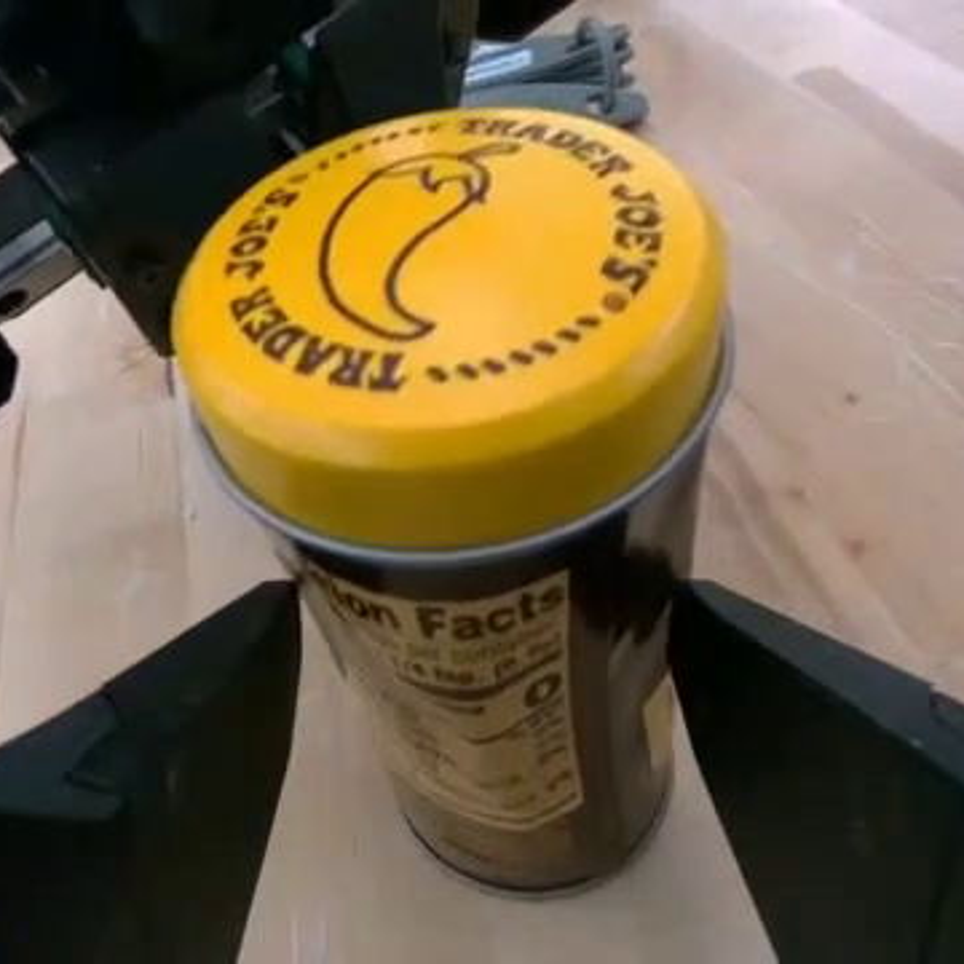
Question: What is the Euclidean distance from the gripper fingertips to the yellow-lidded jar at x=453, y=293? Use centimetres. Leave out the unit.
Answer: 5.2

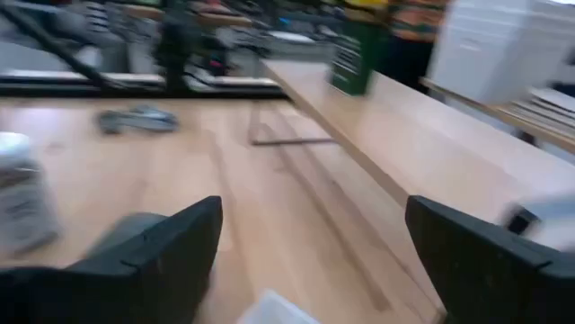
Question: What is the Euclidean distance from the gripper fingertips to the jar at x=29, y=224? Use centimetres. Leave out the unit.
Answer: 28.9

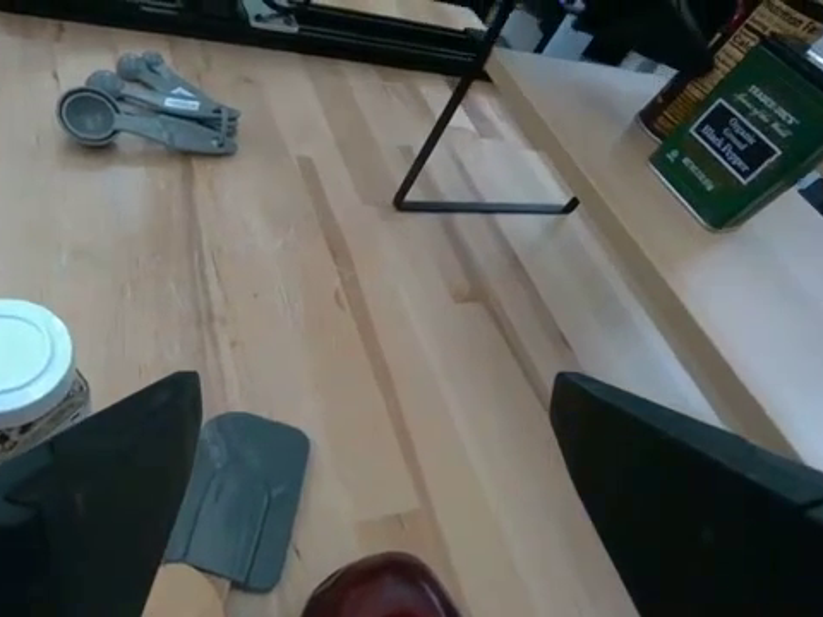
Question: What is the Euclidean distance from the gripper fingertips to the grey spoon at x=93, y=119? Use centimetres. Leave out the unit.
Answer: 36.6

